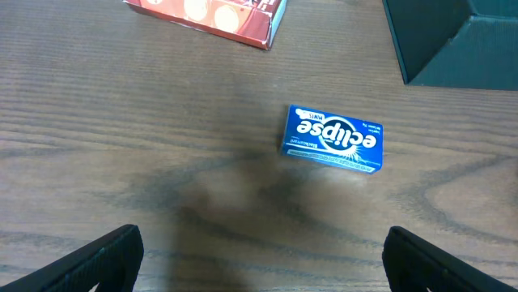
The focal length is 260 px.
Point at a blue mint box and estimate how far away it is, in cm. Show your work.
Pixel: (335, 140)
Edge pixels: (285, 129), (382, 150)
Size in pixels = √((382 − 285)² + (150 − 129)²) = 99 px
Actual size ≈ 7.5 cm
Depth = focal length × actual size / size in pixels = 260 × 7.5 / 99 = 19.7 cm
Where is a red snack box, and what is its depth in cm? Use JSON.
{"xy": [244, 20], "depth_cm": 22.7}
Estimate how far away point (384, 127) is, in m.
0.233
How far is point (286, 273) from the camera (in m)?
0.180
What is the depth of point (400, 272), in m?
0.084
